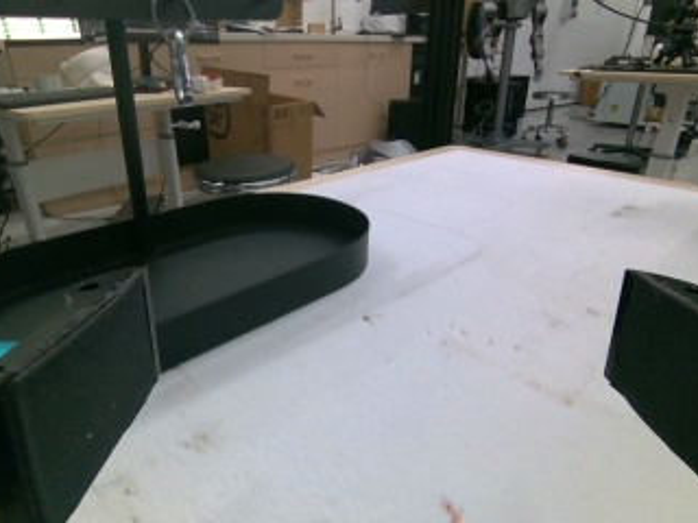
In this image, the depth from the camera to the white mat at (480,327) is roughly 0.287 meters.
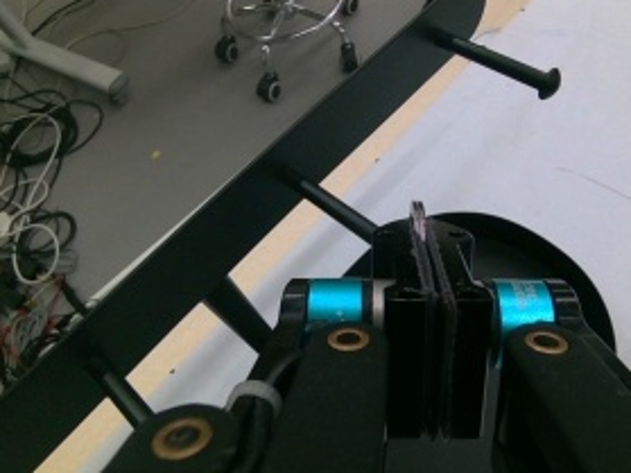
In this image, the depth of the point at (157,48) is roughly 1.556 meters.
